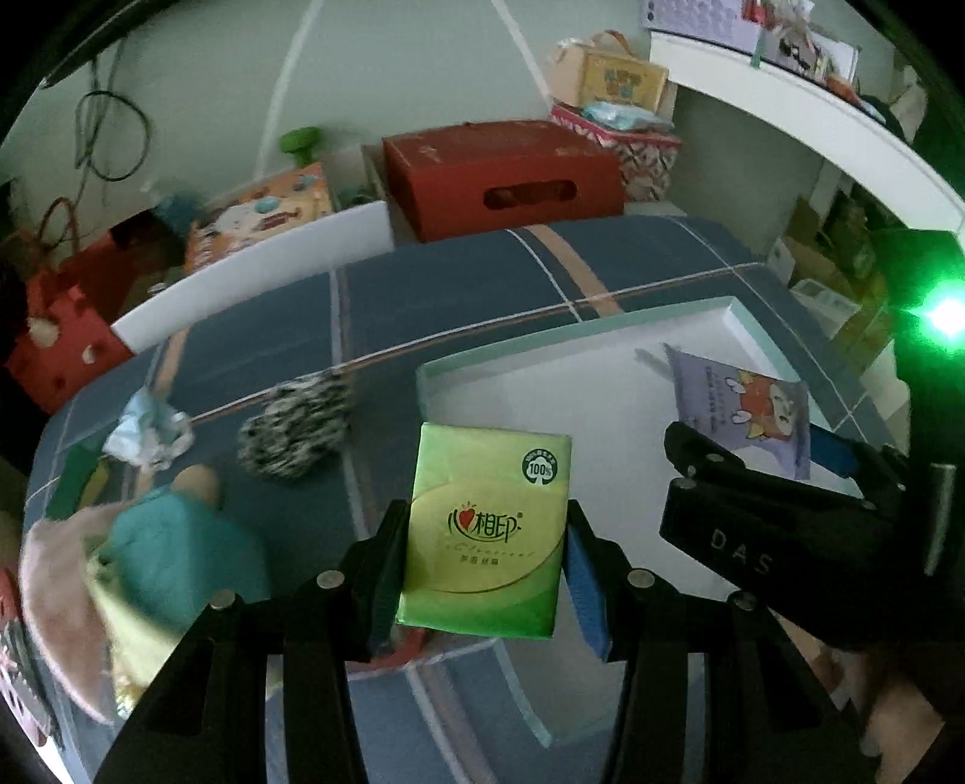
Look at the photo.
The true width of the green tissue pack at (485,524) is 1.8 inches.
The z-distance from the camera to the blue bedcover at (453,301) is 12.2 inches.
A straight line from the red box at (500,175) to the green tissue pack at (485,524) would be 18.7 inches long.
